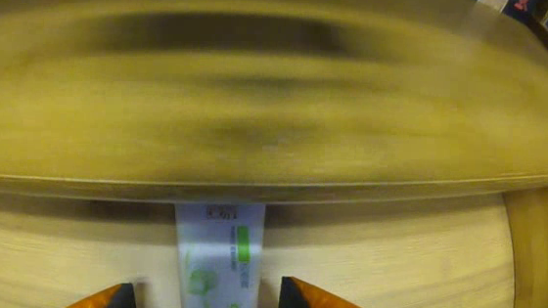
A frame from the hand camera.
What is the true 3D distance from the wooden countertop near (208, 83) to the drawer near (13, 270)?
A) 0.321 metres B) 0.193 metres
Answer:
B
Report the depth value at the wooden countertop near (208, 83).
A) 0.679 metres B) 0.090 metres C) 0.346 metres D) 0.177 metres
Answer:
B
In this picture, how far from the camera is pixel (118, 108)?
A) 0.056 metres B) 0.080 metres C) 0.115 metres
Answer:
B
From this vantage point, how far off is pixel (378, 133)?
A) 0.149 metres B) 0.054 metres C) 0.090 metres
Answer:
C
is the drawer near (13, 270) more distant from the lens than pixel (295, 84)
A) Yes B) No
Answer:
A
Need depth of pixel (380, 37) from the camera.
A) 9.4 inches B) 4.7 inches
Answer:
B
